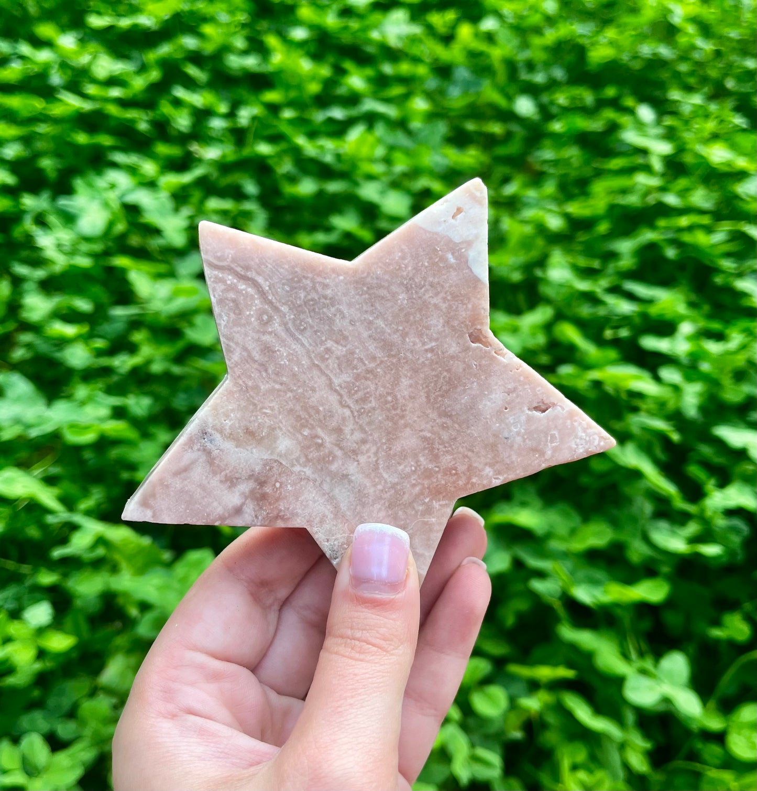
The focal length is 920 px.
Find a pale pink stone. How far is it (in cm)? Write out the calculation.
Pixel: (360, 388)
Endpoints: (127, 503), (514, 357)
Size in pixels = √((514 − 127)² + (503 − 357)²) = 414 px
Actual size ≈ 8.5 cm
Depth = focal length × actual size / size in pixels = 920 × 8.5 / 414 = 18.9 cm
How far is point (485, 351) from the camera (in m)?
0.191
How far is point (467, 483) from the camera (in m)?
0.193
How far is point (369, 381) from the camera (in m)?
0.190
